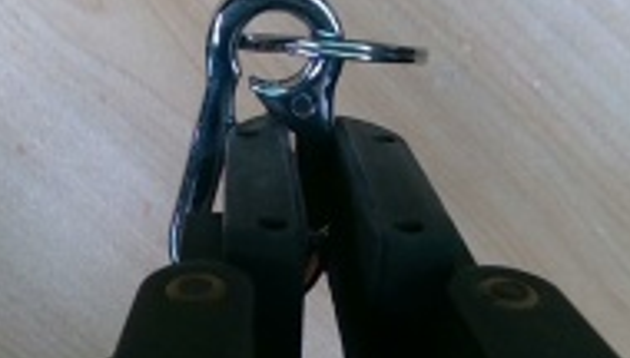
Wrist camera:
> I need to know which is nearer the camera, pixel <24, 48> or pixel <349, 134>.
pixel <349, 134>
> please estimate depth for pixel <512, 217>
191 mm
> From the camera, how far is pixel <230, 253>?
77 mm
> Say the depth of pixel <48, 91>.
171 mm
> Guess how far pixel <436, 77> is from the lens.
180 mm
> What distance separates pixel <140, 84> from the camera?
173 mm
